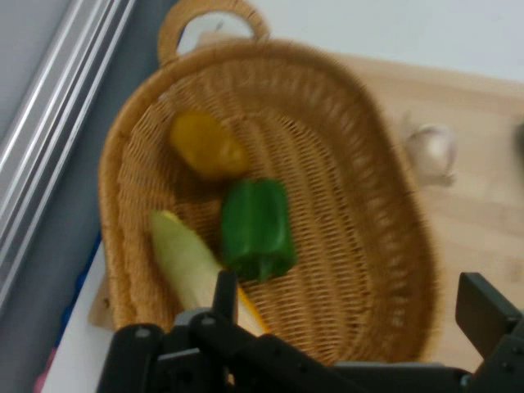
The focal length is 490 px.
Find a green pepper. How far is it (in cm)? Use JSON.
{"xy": [258, 229], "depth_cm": 41.6}
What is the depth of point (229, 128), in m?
0.525
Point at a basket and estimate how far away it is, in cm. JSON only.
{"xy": [368, 246], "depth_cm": 45.5}
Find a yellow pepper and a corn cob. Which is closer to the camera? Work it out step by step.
Yellow pepper: pixel (207, 148), depth ≈ 46.4 cm
Corn cob: pixel (183, 255), depth ≈ 42.2 cm
Compare the depths: 42.2 < 46.4
Answer: corn cob
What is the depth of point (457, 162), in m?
0.486
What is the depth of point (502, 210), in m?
0.464
